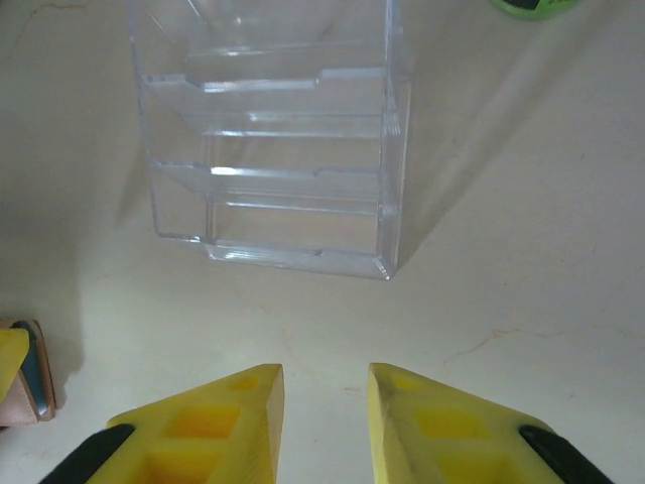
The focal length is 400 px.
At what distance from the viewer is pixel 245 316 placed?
22.3 centimetres

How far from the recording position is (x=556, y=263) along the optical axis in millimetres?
174

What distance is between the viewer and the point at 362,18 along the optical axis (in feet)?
0.607

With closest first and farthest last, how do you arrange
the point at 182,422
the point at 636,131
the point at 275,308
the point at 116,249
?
1. the point at 182,422
2. the point at 636,131
3. the point at 275,308
4. the point at 116,249

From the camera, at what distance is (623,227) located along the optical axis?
0.165 m

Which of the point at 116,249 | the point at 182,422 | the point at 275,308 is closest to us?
the point at 182,422

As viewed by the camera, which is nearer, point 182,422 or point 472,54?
point 182,422

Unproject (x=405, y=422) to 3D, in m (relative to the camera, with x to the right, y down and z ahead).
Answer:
(0.014, 0.030, 0.065)

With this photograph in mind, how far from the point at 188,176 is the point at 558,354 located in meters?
0.207

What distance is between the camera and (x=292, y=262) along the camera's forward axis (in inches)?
8.28

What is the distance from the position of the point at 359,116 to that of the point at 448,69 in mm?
45

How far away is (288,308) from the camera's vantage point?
0.703ft

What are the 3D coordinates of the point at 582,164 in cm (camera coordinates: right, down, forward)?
(11.1, -3.3, 16.7)

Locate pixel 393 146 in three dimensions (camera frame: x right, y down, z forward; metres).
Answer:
(0.035, -0.045, 0.188)

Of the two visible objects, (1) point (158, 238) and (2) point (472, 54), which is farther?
(1) point (158, 238)

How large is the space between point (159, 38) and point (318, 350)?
0.192 meters

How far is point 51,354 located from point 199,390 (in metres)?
0.258

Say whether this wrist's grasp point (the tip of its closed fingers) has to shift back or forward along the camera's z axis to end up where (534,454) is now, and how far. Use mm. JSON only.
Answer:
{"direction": "back", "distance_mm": 38}

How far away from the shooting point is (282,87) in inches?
7.89

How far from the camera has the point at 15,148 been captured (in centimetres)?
25.7

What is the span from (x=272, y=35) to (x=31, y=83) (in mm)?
164

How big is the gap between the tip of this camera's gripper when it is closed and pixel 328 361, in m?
0.121

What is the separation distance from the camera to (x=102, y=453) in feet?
0.185

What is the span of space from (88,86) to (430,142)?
202mm

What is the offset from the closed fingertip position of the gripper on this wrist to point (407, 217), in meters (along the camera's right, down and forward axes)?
(0.040, -0.046, 0.096)

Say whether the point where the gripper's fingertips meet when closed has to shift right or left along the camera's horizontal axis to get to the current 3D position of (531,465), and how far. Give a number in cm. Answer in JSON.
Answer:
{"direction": "right", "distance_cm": 2.8}

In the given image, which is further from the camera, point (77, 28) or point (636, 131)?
point (77, 28)
